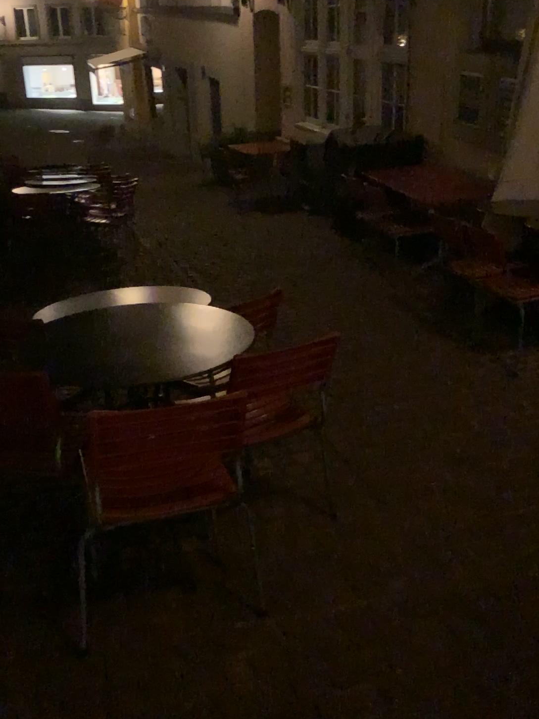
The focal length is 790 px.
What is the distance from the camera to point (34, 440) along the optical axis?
2580 millimetres

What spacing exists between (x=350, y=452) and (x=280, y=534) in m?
0.71

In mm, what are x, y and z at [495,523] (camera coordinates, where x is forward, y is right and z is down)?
(2867, 806, 581)

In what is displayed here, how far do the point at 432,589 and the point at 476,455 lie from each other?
96cm

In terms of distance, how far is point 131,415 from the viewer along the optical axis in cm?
203

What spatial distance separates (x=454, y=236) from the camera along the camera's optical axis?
4512 mm

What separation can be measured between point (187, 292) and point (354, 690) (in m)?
1.61

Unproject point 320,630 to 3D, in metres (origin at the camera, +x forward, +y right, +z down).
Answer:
(2.36, 0.15, 0.79)

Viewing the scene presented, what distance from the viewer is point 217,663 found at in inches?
87.7

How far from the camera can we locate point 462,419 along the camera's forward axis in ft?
12.2

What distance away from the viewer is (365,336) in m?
4.84

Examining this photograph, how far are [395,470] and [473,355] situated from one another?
1.40 metres

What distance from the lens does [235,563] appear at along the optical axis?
2.68 m

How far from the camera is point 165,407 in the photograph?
208 centimetres

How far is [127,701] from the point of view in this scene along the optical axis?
209cm

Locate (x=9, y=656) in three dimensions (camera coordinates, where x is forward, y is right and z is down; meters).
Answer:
(2.27, -0.73, 0.83)

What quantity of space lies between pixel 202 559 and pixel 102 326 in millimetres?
869
